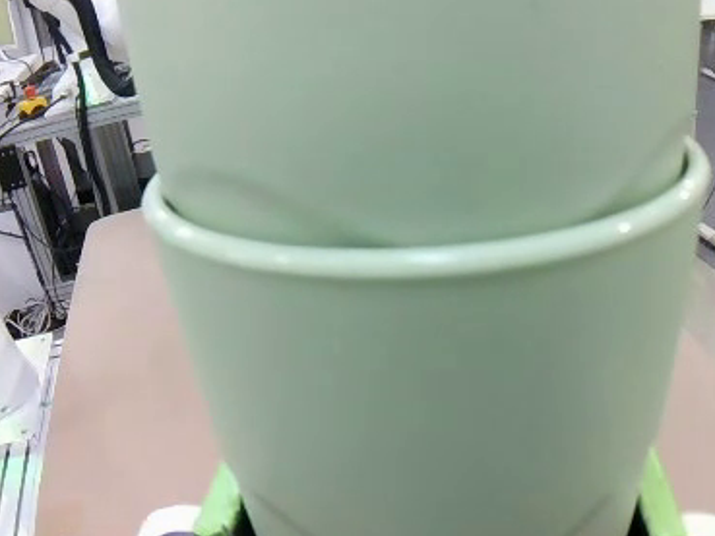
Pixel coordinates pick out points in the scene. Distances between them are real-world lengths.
Query: Between pixel 268,53 and pixel 508,163, what's the distance? Roughly is fine. Use a full sentence.
Result: Pixel 268,53 and pixel 508,163 sit about 1 inch from each other.
Query: Tell me how far into the scene pixel 268,53 sits, measured from the camera. Roughly is fine. Use a full sentence.
Result: From the lens, pixel 268,53 is about 3 inches away.
Query: Please report the distance between the lens and pixel 562,475. Roughly is fine. Use a full sentence.
Result: From the viewpoint of this photo, pixel 562,475 is 3 inches away.
Query: What's the depth to pixel 508,163? Roughly is fine. Use a full sentence.
Result: Pixel 508,163 appears at a camera distance of 3 inches.
Query: What distance is pixel 537,277 from the camera at? Roughly is fine. Use a full sentence.
Result: The camera sees pixel 537,277 at a depth of 3 inches.
